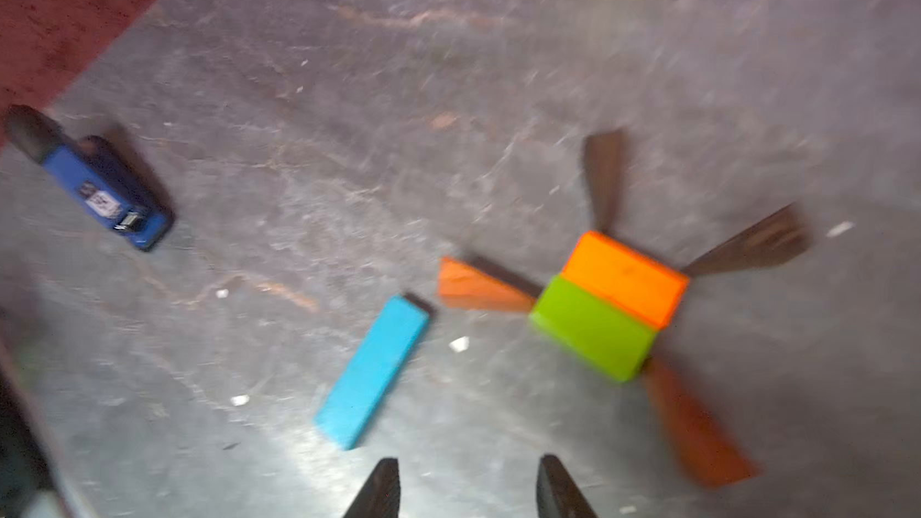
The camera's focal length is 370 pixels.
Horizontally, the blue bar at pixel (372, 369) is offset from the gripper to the left.
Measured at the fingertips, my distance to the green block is 0.131 m.
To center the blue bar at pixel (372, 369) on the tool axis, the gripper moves 0.059 m left and 0.068 m down.
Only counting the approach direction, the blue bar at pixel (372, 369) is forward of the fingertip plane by 0.120 m.
